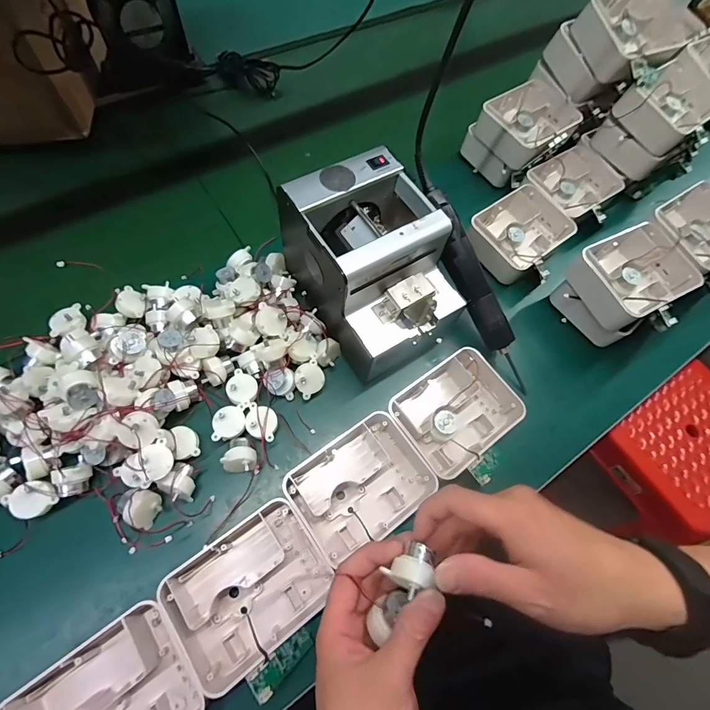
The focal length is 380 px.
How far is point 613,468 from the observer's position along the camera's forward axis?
0.734 metres

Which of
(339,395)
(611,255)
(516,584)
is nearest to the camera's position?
(516,584)

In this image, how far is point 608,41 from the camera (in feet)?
1.576

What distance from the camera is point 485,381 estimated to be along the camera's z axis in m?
0.451

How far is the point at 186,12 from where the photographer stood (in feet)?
2.520

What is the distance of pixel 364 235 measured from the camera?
380mm

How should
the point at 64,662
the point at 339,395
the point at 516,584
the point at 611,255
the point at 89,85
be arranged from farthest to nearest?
the point at 89,85, the point at 611,255, the point at 339,395, the point at 64,662, the point at 516,584

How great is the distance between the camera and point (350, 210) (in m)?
0.395

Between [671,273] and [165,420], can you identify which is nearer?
[165,420]

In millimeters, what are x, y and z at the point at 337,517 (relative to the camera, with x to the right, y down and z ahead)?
(-17, 162, 381)

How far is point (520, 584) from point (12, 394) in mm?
454

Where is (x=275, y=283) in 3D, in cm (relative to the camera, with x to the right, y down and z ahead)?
(-9.6, -8.6, 46.0)

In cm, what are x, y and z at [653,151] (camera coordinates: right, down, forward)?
(40.1, -27.3, 51.4)

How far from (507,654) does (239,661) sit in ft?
0.926

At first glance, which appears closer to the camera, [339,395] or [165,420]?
[165,420]

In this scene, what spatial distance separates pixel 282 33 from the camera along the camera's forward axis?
2.510ft

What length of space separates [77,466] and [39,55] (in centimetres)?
51.8

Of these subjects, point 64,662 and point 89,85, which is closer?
point 64,662

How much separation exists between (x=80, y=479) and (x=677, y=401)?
3.169 ft

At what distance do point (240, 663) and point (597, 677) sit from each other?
350 millimetres

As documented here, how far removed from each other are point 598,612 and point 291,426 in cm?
29.6

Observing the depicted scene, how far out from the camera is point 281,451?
414 mm

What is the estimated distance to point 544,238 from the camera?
0.532m
